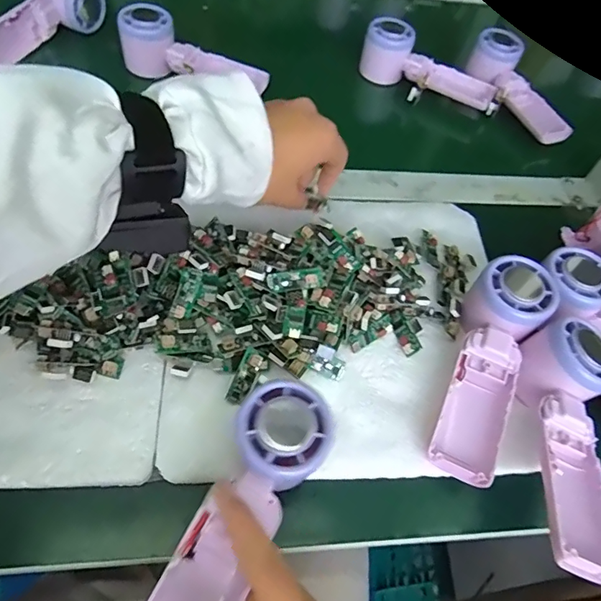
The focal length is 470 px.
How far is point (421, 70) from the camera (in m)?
0.524
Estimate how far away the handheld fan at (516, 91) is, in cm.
54.4
